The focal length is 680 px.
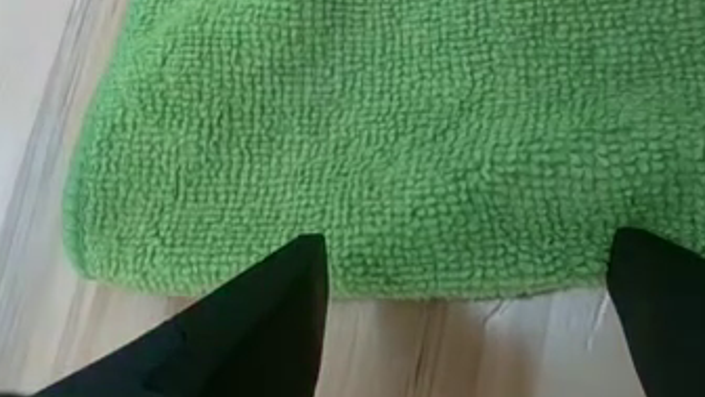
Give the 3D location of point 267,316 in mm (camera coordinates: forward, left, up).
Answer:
(78, 9, -13)

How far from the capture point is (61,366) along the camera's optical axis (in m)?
0.15

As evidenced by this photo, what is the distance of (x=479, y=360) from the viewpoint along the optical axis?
0.12m

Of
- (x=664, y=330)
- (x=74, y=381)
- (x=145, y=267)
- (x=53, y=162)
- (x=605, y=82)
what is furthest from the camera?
(x=53, y=162)

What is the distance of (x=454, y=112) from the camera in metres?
0.12

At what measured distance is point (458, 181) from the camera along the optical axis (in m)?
0.12

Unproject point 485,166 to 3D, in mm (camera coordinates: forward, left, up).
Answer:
(116, -23, 6)

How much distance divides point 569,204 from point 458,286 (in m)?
0.02

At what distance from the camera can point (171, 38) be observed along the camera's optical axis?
145 millimetres

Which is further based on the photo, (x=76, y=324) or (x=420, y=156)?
(x=76, y=324)

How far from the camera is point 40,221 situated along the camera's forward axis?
6.35 inches

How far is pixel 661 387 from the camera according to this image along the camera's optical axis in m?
0.09

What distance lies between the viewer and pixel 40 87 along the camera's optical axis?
170 millimetres

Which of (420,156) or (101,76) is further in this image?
(101,76)

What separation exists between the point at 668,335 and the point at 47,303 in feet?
0.42

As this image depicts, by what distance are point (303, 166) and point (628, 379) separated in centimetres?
6.8

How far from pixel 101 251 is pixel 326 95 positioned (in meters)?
0.06

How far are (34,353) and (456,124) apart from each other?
104 millimetres

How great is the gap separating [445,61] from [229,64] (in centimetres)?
4.5

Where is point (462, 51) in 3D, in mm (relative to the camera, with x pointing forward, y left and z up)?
(124, -21, 27)

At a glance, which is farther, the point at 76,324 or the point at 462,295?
the point at 76,324

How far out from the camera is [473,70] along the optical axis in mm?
123

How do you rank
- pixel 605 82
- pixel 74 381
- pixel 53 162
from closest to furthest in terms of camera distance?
pixel 74 381
pixel 605 82
pixel 53 162
